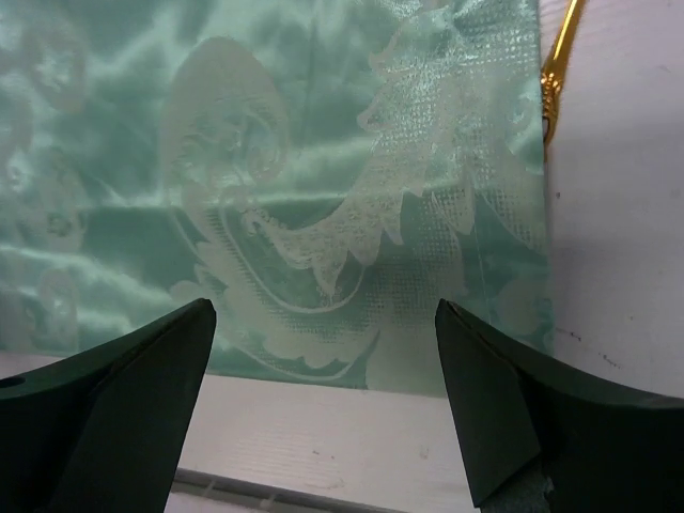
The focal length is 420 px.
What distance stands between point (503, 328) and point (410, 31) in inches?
5.62

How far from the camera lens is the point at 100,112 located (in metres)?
0.248

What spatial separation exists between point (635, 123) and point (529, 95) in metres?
0.040

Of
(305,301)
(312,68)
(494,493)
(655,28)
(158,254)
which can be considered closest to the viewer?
(494,493)

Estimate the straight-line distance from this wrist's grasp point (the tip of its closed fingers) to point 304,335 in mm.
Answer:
108

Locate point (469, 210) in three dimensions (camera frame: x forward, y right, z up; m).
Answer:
(0.191, 0.058, 0.024)

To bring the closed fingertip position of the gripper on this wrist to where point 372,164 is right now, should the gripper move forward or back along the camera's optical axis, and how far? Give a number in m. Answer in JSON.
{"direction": "forward", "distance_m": 0.051}

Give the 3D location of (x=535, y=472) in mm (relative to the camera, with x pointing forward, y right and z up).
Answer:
(75, 35, -38)

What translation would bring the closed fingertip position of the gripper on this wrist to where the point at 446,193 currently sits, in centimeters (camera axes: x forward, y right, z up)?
(4.3, 5.4, 4.8)

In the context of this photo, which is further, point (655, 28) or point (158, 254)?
point (158, 254)

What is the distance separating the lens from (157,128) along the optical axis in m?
0.238

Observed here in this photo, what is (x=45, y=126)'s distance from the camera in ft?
0.881

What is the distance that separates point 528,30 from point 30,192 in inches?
12.93

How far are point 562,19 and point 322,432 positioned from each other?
0.258 metres

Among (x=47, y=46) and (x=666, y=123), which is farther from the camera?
(x=47, y=46)

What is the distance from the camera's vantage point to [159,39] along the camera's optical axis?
216mm

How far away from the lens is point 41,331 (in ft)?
1.169

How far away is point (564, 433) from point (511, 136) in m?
0.140

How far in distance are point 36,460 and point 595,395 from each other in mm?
89

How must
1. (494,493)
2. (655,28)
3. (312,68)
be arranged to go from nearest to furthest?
(494,493) < (655,28) < (312,68)

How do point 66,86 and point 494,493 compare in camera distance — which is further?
point 66,86

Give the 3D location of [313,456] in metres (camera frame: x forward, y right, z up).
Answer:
(0.292, -0.020, -0.136)

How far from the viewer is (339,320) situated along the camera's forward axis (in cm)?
24.0

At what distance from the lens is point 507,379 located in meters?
0.087

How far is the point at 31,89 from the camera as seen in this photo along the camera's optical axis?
261 millimetres

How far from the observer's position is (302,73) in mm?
196

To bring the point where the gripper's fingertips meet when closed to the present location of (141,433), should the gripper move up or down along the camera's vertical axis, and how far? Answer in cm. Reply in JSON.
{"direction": "down", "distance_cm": 2.3}
